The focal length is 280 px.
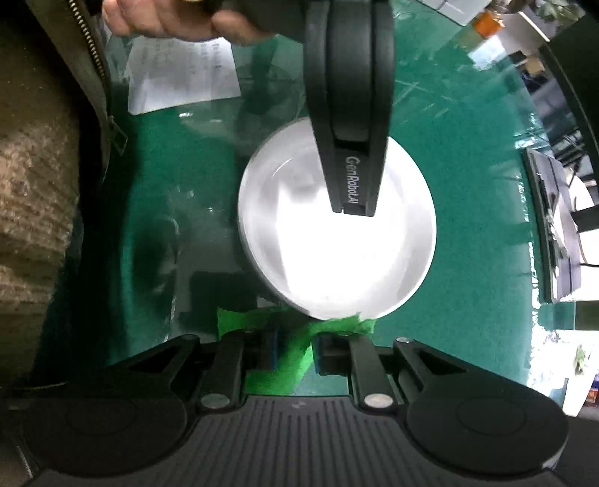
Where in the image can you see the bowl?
(336, 247)

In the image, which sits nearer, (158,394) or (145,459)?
(145,459)

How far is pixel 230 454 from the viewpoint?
0.038m

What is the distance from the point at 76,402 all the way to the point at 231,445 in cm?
3.8

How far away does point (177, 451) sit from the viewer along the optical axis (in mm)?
37

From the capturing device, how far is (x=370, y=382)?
0.208 ft

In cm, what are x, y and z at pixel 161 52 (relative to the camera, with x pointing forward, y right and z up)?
(12.5, -8.3, 12.5)

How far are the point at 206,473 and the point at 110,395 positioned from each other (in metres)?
0.032

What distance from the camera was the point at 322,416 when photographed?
0.167 ft

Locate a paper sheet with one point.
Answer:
(180,78)

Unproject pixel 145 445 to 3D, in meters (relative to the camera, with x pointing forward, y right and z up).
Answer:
(0.035, -0.027, -0.034)

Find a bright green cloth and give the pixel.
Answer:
(292, 352)

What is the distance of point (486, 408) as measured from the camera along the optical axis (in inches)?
1.75

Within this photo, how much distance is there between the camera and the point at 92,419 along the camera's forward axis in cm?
3.8

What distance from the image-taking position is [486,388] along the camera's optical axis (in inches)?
2.03

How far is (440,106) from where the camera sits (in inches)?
6.82

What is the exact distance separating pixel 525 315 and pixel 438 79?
0.706 ft
